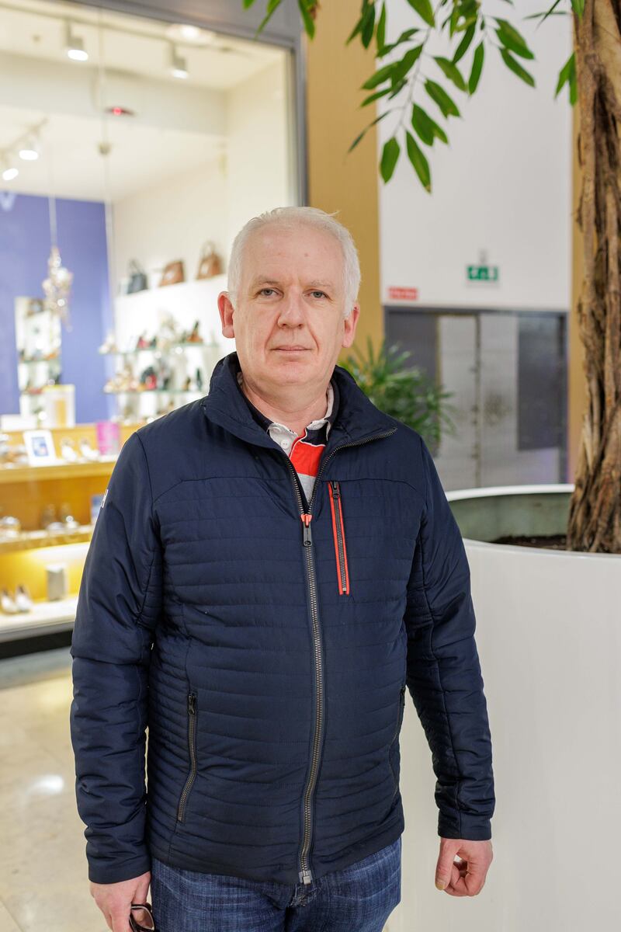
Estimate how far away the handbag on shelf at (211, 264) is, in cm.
577.7
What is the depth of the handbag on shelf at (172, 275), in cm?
577.0
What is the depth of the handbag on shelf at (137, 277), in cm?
553.5
